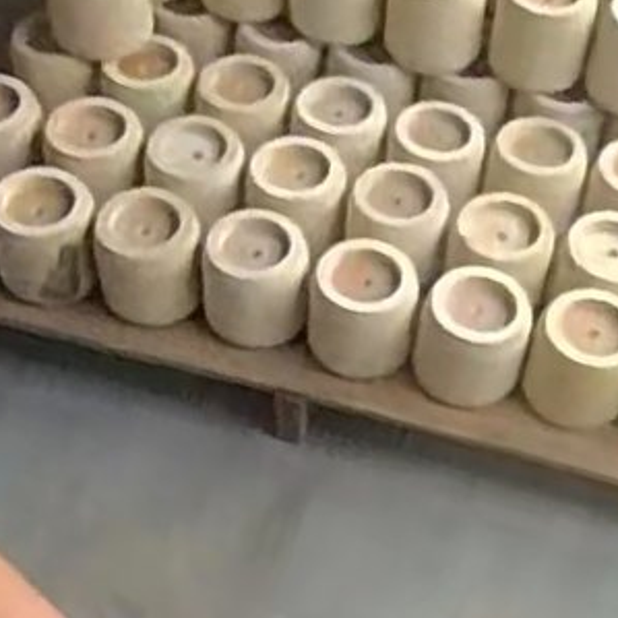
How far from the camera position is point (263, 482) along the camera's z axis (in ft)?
5.409

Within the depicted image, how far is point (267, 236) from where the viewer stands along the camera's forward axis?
59.51 inches

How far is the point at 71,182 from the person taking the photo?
5.134 feet

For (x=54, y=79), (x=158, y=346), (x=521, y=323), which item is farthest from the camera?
(x=54, y=79)

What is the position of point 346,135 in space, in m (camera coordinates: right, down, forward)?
(0.053, -0.239, 1.646)

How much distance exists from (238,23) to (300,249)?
0.467 meters

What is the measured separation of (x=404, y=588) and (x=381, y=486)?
144mm

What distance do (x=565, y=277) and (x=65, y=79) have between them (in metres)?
0.796

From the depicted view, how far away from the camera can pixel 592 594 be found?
4.860 ft

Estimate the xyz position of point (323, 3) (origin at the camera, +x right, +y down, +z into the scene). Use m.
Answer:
(0.023, -0.446, 1.762)

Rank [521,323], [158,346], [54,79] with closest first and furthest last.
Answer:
1. [521,323]
2. [158,346]
3. [54,79]

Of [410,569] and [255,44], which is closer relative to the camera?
[410,569]

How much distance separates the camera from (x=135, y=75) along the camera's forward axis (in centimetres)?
171.3

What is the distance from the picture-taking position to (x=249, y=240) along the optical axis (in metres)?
1.505

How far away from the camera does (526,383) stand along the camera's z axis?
1.466 m

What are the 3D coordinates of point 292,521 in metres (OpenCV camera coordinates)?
(-0.024, 0.304, 1.628)

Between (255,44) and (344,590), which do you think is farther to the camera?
(255,44)

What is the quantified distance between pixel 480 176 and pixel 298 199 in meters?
0.262

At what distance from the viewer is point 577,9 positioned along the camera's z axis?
164.3cm

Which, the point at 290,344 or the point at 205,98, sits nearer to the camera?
the point at 290,344

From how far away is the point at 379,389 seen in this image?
1490mm

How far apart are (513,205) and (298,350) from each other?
34.2 centimetres

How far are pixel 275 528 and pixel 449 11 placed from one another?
0.757m
